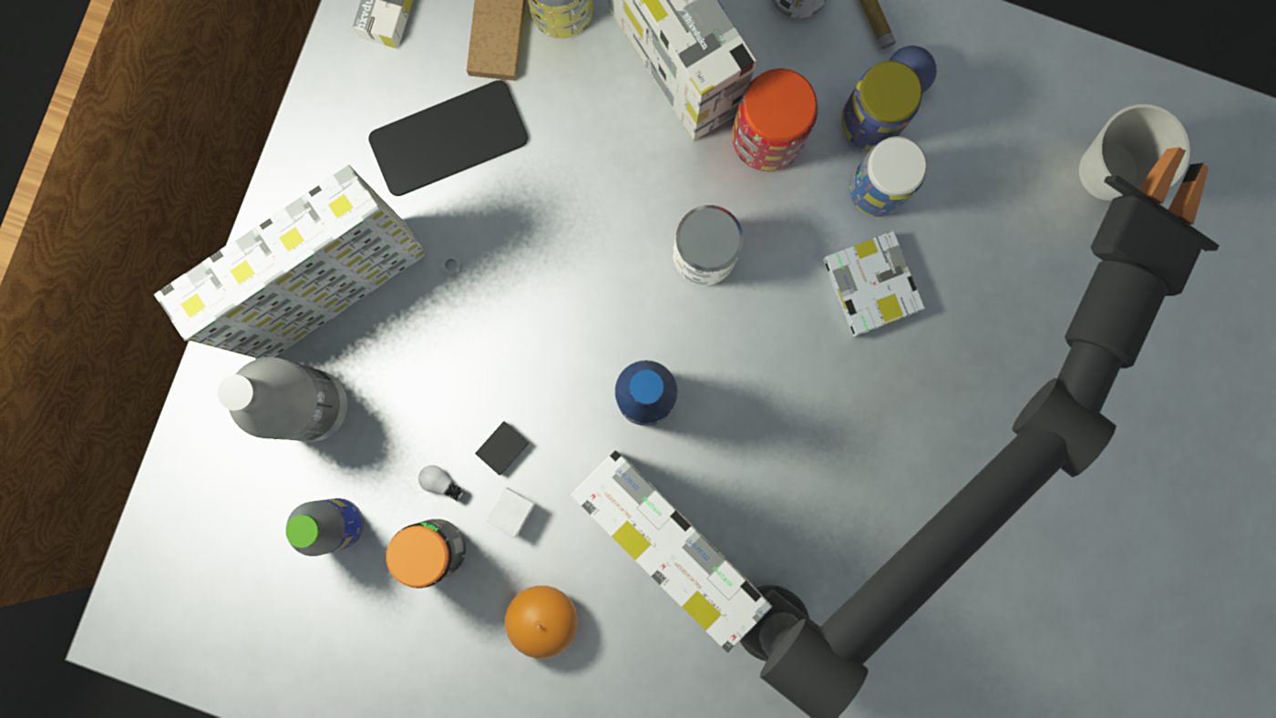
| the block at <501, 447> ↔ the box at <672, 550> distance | 0.33 m. |
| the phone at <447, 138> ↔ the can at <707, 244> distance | 0.32 m. |
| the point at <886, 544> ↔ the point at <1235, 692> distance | 0.39 m. |
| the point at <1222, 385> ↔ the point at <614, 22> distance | 0.74 m. |
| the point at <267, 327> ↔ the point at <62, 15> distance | 1.27 m. |
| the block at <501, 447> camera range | 1.56 m. |
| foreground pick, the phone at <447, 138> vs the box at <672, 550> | The box. |
